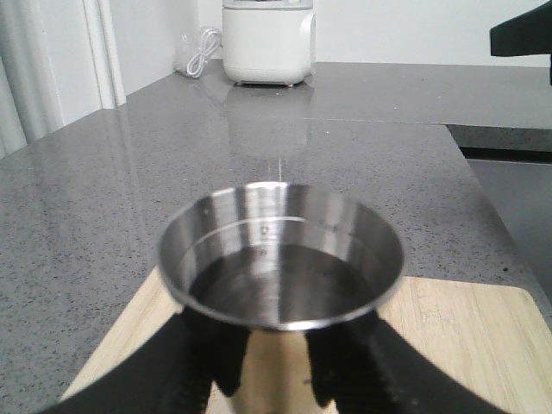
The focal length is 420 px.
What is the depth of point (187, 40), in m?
1.115
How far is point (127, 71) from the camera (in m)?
0.897
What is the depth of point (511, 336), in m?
0.267
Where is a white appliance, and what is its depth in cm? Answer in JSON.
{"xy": [269, 34], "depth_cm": 90.7}
